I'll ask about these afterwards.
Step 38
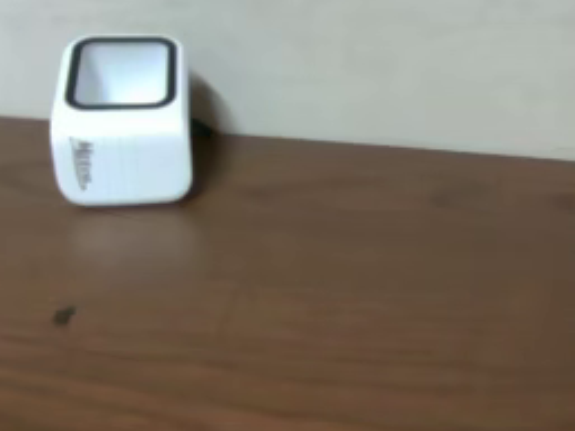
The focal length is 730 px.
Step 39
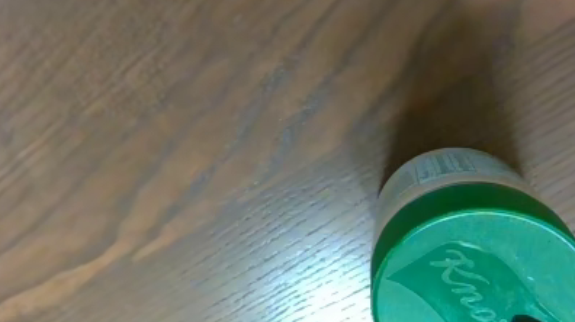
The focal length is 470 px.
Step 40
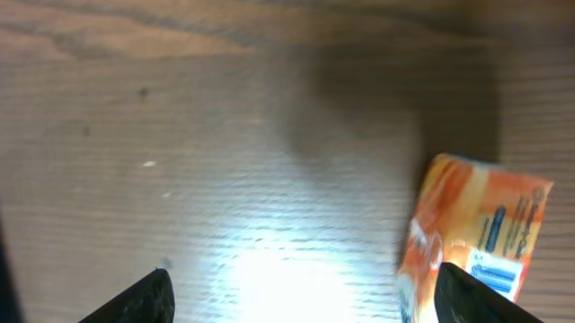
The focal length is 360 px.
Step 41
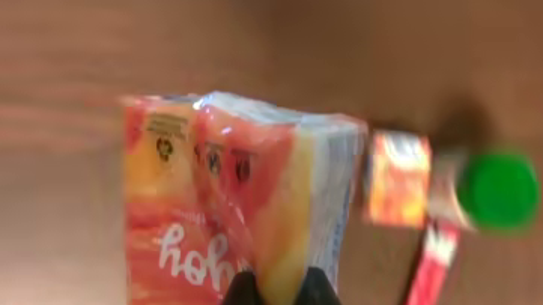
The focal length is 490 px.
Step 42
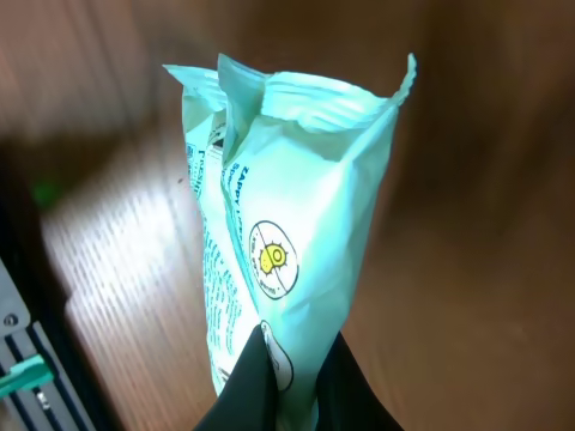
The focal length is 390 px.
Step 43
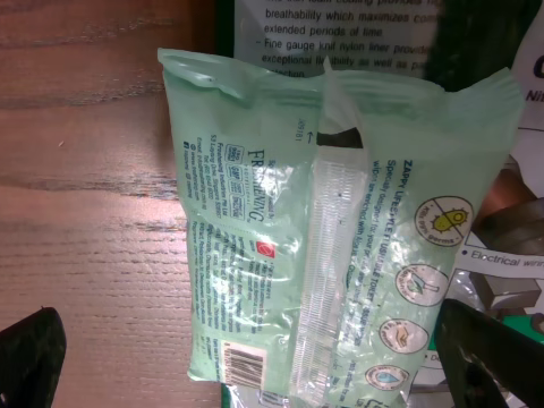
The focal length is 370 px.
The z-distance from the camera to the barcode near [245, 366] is 5 inches.
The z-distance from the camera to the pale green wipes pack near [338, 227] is 4 inches.
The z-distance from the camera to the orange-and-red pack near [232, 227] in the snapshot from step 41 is 4 inches.
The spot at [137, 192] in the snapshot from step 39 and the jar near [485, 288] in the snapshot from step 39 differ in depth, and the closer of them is the jar near [485, 288] in the snapshot from step 39.
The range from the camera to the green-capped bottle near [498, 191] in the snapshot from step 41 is 16 inches.
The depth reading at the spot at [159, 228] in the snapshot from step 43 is 5 inches.
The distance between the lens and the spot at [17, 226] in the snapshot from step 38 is 20 inches.
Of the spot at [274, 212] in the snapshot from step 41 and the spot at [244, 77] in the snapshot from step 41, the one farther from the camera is the spot at [244, 77] in the snapshot from step 41.
